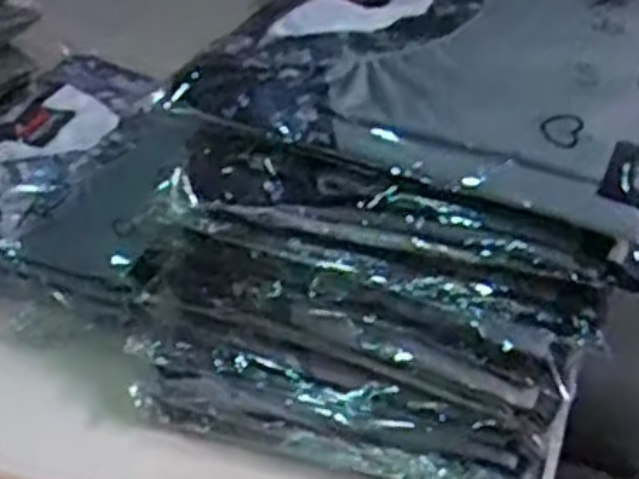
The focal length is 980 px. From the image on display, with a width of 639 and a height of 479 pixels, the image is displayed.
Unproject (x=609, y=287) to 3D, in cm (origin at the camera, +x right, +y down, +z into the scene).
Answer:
(11.5, 1.9, 39.0)

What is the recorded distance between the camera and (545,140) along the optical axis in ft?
1.311

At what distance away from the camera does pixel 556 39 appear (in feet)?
1.522

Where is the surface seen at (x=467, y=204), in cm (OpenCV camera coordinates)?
(6.0, -1.4, 39.7)

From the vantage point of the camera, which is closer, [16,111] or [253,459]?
[253,459]

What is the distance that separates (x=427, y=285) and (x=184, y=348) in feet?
0.421

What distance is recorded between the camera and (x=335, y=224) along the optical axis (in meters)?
0.419

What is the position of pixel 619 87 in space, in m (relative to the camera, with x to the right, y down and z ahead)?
(0.134, -0.068, 0.441)

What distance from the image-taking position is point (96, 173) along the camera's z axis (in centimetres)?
59.5

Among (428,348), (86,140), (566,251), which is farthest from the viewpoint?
(86,140)

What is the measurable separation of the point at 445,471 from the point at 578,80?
188 mm

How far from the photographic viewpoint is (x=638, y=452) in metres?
1.051

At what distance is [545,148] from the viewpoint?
39.4 centimetres

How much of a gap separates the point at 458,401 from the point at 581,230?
0.330ft

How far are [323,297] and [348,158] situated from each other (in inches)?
2.80

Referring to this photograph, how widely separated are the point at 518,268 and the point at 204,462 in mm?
189

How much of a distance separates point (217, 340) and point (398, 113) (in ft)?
0.468

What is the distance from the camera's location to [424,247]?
0.408 m

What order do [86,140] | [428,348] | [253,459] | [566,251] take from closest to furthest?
[566,251], [428,348], [253,459], [86,140]

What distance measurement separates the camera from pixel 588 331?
1.317 ft

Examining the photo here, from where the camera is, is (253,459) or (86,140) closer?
(253,459)

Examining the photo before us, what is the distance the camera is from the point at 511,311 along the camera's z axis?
407 millimetres

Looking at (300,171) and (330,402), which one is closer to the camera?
(300,171)
